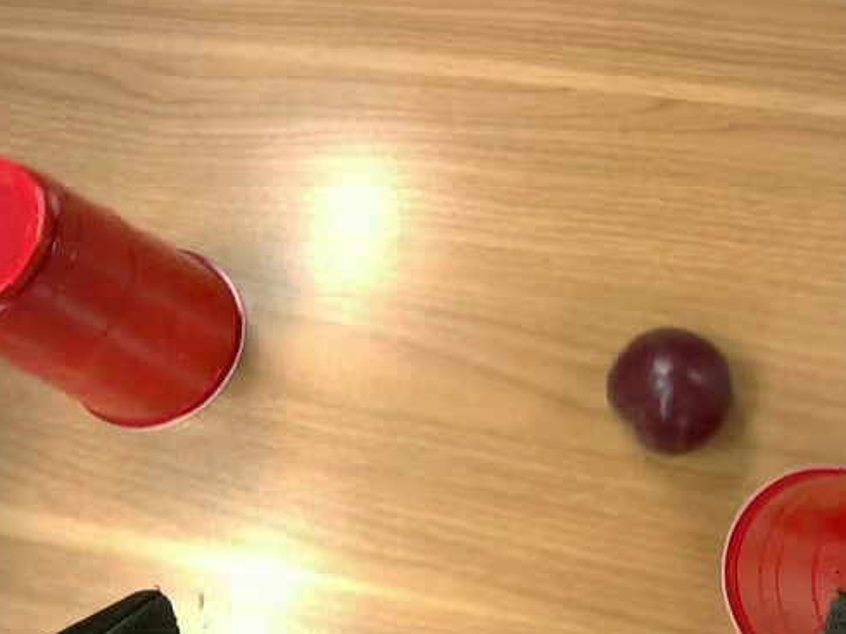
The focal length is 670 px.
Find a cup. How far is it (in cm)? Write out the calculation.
Pixel: (125, 320)
Edge pixels: (37, 376), (118, 217)
Size in pixels = √((118 − 37)² + (376 − 217)²) = 178 px
Real size ≈ 7.1 cm
Distance = focal length × real size / size in pixels = 670 × 7.1 / 178 = 26.7 cm
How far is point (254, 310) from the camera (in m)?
0.34
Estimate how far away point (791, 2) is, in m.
0.35
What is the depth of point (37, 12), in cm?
40.0
